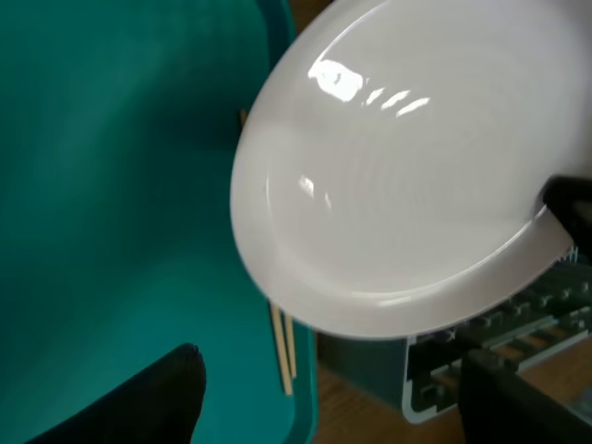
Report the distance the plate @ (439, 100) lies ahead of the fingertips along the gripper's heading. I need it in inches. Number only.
4.1

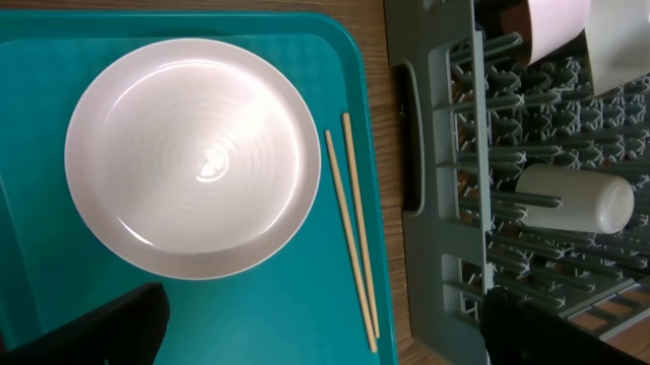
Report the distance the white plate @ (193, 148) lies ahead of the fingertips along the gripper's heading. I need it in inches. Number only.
7.0

